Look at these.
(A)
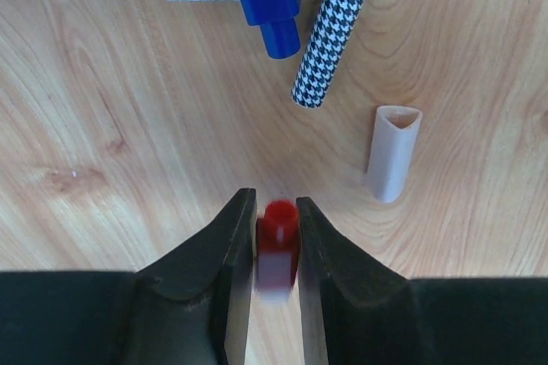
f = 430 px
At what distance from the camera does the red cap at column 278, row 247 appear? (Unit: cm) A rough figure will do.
Roughly 13 cm from the viewpoint.

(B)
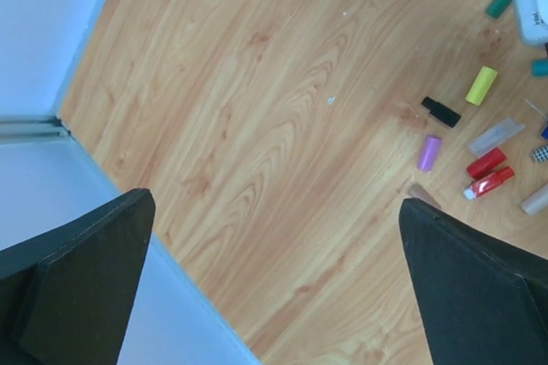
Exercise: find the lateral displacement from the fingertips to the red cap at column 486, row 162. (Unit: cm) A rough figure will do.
17 cm to the right, roughly.

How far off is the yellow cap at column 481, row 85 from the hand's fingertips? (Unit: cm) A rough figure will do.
Looks like 27 cm.

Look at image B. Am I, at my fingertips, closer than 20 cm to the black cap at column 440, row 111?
Nope

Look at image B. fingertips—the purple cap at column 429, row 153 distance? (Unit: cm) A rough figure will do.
The purple cap at column 429, row 153 is 26 cm away.

